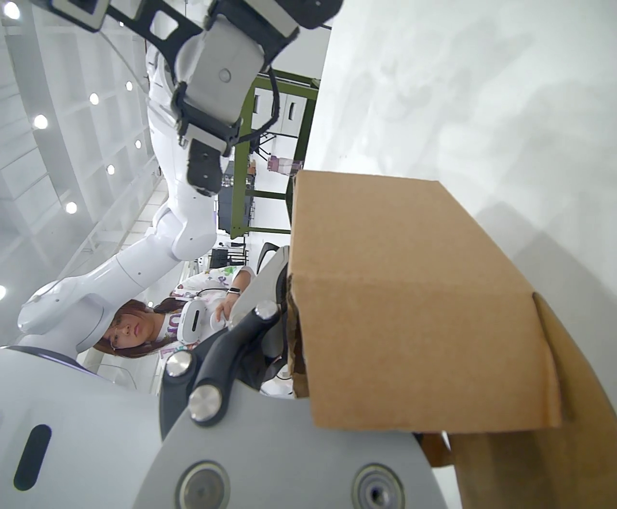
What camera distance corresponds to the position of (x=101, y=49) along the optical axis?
399.0 centimetres

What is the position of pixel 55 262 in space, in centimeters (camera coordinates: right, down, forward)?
(-445.6, 39.8, 385.7)

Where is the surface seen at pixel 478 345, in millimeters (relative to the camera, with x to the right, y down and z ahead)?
(49, 29, 60)

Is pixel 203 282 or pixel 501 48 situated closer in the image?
pixel 501 48

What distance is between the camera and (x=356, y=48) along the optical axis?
31.4 centimetres

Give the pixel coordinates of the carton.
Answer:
[409, 308]

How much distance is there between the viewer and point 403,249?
8.2cm

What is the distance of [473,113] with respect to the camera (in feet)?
0.507

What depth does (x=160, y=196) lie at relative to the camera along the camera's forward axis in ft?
19.940

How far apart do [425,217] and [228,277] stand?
100.9 centimetres

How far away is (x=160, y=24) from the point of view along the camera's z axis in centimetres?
17.6

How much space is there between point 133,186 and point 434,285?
711.7 centimetres

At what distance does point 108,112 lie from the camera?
14.863 ft

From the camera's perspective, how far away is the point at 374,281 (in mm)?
71

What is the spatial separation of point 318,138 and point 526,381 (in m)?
0.490

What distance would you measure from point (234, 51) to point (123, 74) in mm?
6896

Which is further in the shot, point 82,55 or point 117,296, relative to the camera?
point 82,55

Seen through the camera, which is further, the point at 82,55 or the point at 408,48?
the point at 82,55
